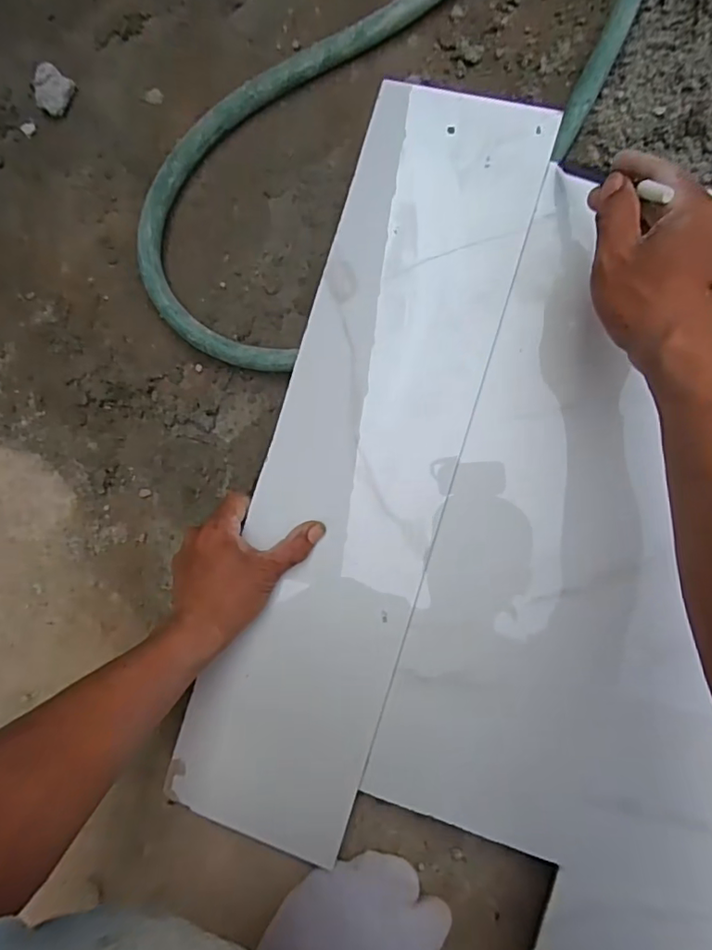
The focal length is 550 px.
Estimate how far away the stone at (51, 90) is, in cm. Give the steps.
Endpoints: (33, 75), (71, 103)
Physical span ≈ 4.3 cm
Apparent span = √((71 - 33)² + (103 - 75)²) = 47 px
Distance = focal length × physical span / apparent span = 550 × 4.3 / 47 = 50.3 cm
